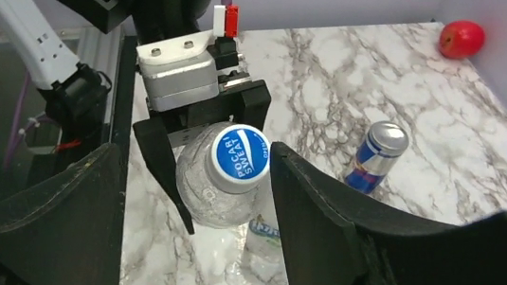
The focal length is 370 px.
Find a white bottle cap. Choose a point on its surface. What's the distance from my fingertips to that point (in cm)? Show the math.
Where the fingertips would meet: at (193, 151), depth ≈ 14.9 cm
White bottle cap: at (239, 156), depth ≈ 17.1 cm
Forward = object depth - fingertip depth = 17.1 - 14.9 = 2.2 cm
Right of the fingertips ≈ 2.0 cm
Down from the fingertips ≈ 0.5 cm
Straight-line distance = √(forward² + right² + down²) = √(2.2² + 2.0² + 0.5²) = 3.0 cm
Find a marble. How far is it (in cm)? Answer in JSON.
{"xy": [337, 80], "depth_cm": 74.8}
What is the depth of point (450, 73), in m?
0.760
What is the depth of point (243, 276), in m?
0.514
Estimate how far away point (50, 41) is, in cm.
52.3
